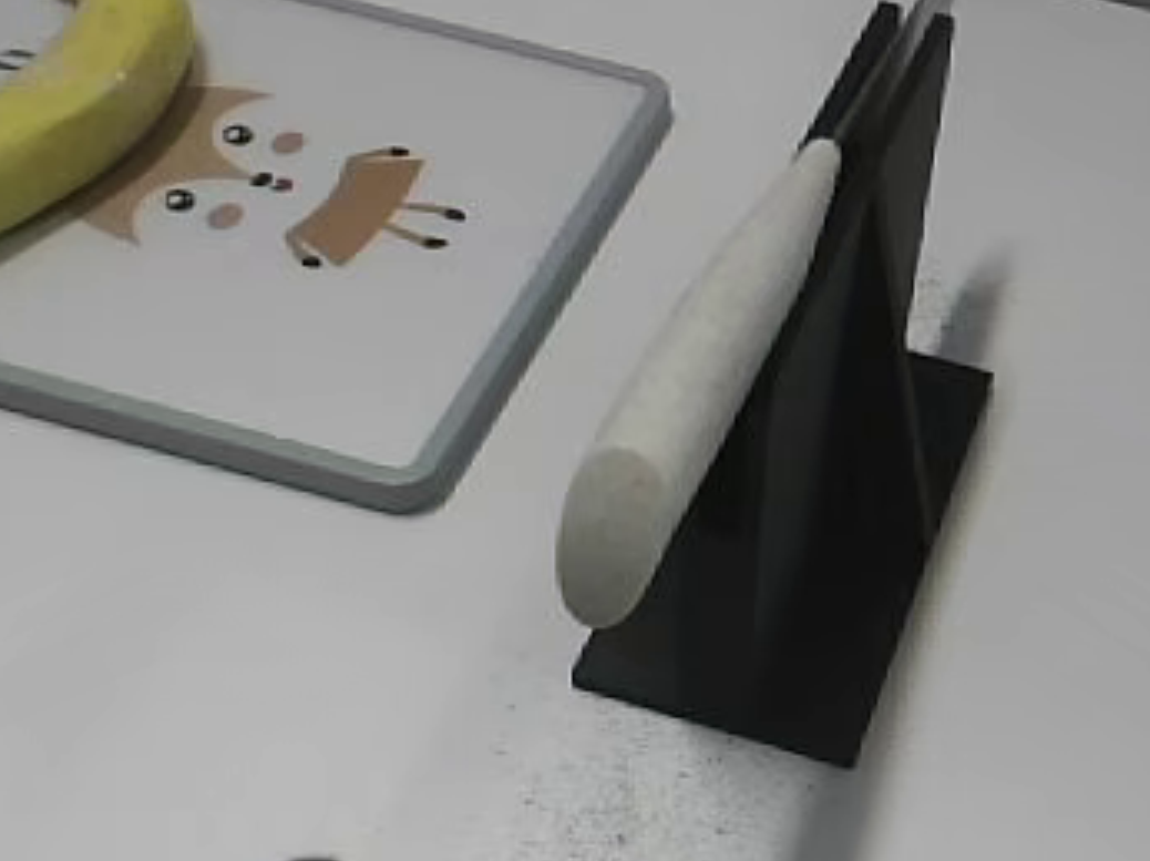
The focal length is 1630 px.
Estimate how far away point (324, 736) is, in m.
0.410
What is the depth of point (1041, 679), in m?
0.436
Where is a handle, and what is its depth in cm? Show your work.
Location: (712, 390)
Endpoints: (646, 351), (744, 402)
Size in pixels = √((744 - 646)² + (402 - 351)²) = 110 px
Physical size ≈ 2.0 cm
Depth = focal length · physical size / size in pixels = 1630 · 2.0 / 110 = 29.6 cm
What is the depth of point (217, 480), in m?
0.460
